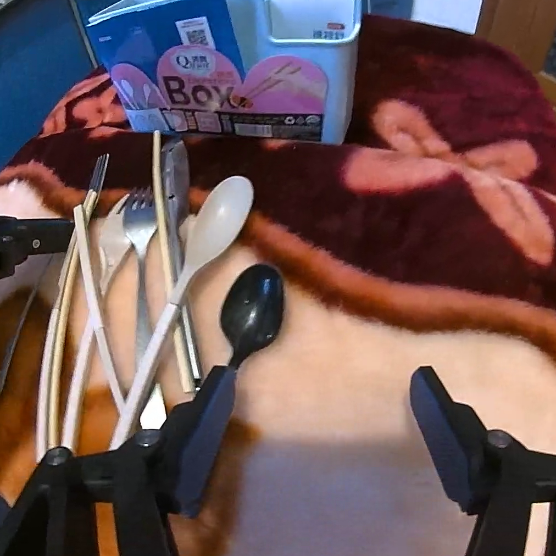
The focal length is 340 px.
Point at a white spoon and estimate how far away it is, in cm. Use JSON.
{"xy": [222, 215], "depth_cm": 17.1}
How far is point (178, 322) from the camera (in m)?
0.149
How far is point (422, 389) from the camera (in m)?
0.106
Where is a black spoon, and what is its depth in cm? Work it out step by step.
Position in the image: (253, 310)
Edge pixels: (252, 266), (252, 353)
Size in the image = 353 - 266 = 87 px
Real size ≈ 3.9 cm
Distance from the camera = focal length · real size / size in the image = 340 · 3.9 / 87 = 15.2 cm
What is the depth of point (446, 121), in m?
0.235
